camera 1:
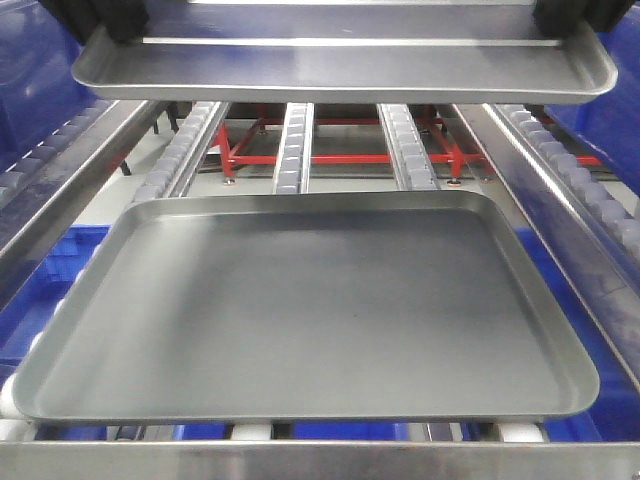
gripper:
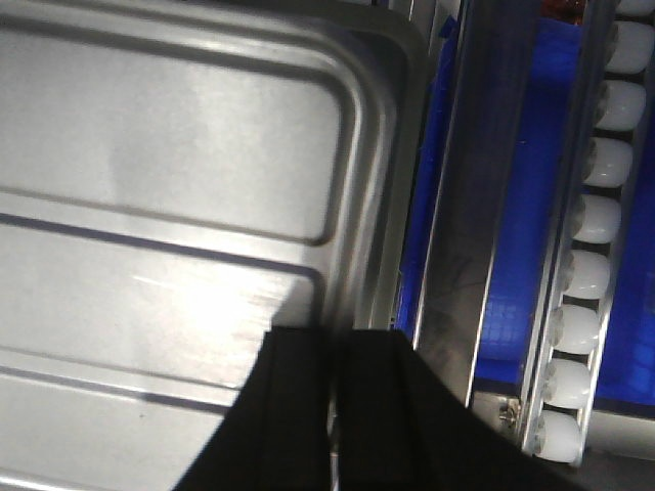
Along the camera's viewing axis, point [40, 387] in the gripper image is 13 cm out.
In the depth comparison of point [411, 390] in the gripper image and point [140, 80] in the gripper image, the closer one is point [411, 390] in the gripper image.
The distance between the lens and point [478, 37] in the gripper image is 28 cm.
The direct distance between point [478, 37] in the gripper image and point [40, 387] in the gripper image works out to 26 cm.
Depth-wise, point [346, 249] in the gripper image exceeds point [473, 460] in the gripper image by 5 cm.
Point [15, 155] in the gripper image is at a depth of 12 cm.
